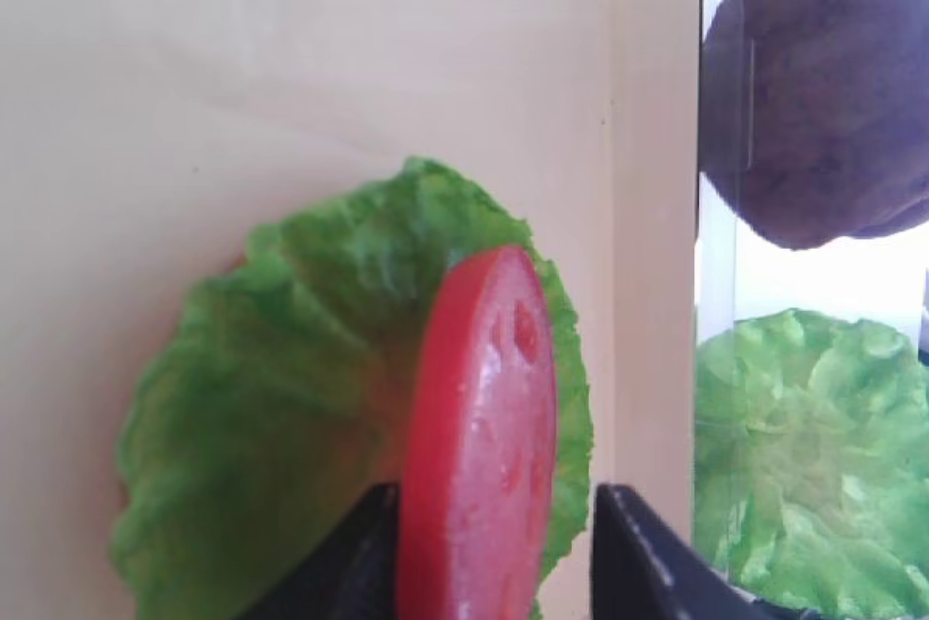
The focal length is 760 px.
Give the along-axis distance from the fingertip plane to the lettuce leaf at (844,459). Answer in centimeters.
13.5 cm.

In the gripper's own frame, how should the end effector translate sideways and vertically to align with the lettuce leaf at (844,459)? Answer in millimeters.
123 mm right, 69 mm down.

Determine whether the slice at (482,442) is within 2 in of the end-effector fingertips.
Yes.

